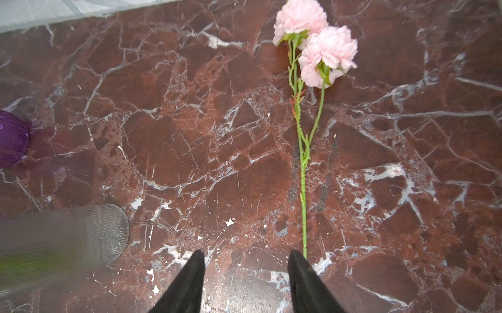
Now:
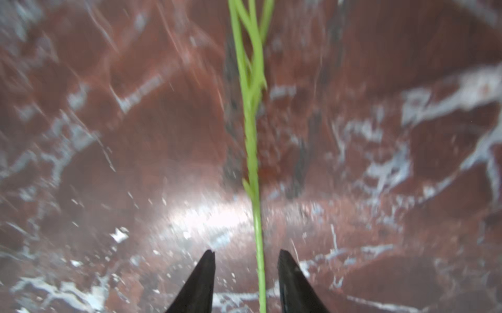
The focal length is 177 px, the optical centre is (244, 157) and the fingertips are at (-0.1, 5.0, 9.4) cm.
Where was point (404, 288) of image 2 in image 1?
[391, 281]
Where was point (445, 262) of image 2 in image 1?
[410, 262]
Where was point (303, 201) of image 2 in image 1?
[326, 213]
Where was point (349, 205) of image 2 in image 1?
[348, 218]
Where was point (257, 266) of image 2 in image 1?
[301, 252]
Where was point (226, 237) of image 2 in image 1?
[285, 230]
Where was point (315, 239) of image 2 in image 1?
[333, 237]
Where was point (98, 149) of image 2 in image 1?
[235, 177]
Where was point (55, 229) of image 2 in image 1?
[197, 215]
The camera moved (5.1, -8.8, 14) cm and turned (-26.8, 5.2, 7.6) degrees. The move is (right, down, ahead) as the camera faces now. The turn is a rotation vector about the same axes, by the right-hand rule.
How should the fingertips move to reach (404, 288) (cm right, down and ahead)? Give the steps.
In image 1: (391, 281)
Lens distortion: small
Corrected for the turn = (391, 281) rotated by (26.8, -5.2, -7.6) degrees = (354, 165)
Shift in y = 165 - 288 = -123 px
Pixels from centre = 165 - 157 = 8 px
Depth = (focal length × move down - pixels from centre × move ahead) / shift = (177 × (-8.8) - 8 × 14) / (-123) = (-1557.6 - 112) / (-123) = -1669.6 / (-123) = 13.6 cm
Right of the camera ≈ 12.4 cm
Down from the camera ≈ 9.5 cm
From the fingertips = (right, down, depth) - fingertips = (12.4, 9.5, 13.6) - (-0.1, 5.0, 9.4) = (12.5, 4.5, 4.2) cm
Between the fingers? no
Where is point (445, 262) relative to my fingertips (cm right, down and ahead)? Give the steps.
In image 1: (410, 262)
Lens distortion: small
Corrected for the turn = (410, 262) rotated by (26.8, -5.2, -7.6) degrees = (371, 149)
Shift in y = 149 - 262 = -113 px
Pixels from centre = 149 - 157 = -8 px
Depth = (focal length × move down - pixels from centre × move ahead) / shift = (177 × (-8.8) - (-8) × 14) / (-113) = (-1557.6 - (-112)) / (-113) = -1445.6 / (-113) = 12.8 cm
Right of the camera ≈ 14.6 cm
Down from the camera ≈ 7.1 cm
From the fingertips = (right, down, depth) - fingertips = (14.6, 7.1, 12.8) - (-0.1, 5.0, 9.4) = (14.7, 2.1, 3.4) cm
Between the fingers? no
